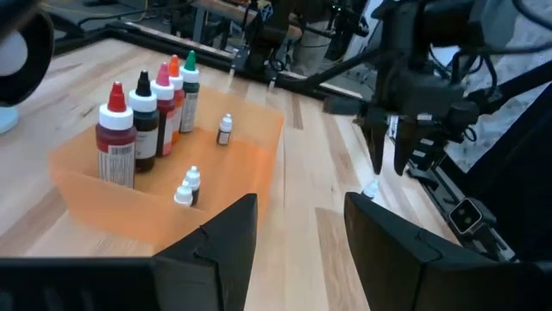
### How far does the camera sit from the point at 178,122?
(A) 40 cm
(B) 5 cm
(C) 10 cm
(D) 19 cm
(A) 40 cm

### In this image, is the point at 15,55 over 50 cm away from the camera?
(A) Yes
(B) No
(B) No

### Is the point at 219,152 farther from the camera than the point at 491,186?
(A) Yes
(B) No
(B) No

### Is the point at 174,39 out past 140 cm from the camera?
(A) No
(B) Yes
(A) No

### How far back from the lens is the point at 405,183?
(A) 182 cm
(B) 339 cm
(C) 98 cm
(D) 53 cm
(D) 53 cm

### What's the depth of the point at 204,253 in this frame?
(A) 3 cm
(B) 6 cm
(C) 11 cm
(B) 6 cm

